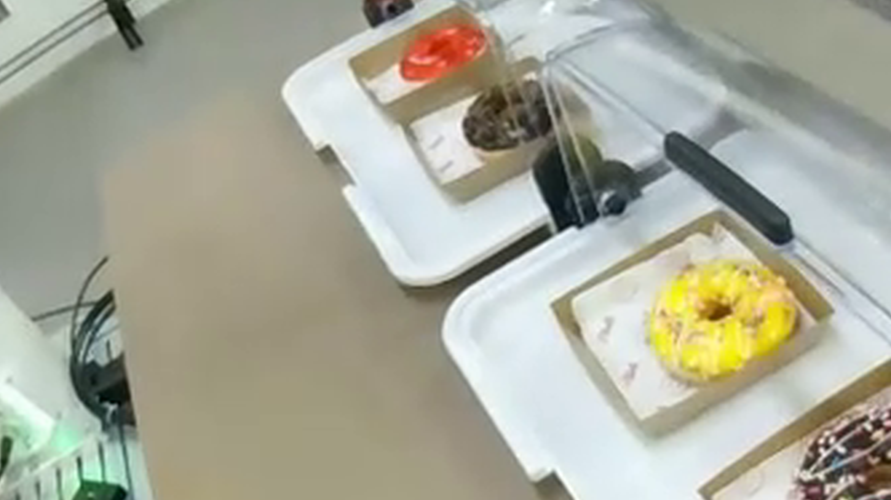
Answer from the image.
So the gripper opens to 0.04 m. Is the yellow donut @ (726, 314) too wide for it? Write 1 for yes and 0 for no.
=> 1
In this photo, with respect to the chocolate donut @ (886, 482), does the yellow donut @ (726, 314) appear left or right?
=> left
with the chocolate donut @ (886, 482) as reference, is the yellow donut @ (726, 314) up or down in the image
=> up
